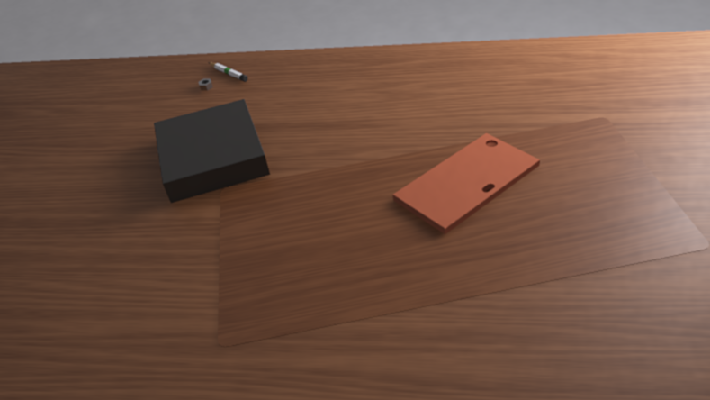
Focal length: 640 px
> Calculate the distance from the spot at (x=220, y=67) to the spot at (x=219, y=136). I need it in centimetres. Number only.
24.1
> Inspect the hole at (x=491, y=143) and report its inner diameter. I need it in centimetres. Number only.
1.5
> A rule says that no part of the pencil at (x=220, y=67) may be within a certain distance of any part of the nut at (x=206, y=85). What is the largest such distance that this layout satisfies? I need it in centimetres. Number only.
3.1
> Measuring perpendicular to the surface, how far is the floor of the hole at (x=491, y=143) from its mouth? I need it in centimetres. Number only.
0.4
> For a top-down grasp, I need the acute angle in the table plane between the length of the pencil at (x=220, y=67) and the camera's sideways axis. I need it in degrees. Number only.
43
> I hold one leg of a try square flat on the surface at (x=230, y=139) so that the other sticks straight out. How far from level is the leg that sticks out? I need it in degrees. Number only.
90
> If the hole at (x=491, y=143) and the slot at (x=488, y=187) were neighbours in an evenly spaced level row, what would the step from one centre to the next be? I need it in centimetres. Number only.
8.9
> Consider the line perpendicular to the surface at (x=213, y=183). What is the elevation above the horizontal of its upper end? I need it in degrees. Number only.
0
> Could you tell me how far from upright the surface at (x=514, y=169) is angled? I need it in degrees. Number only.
90
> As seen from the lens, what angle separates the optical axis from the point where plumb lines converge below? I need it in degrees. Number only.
50
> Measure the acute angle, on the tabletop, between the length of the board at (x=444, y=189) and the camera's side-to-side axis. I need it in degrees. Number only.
40
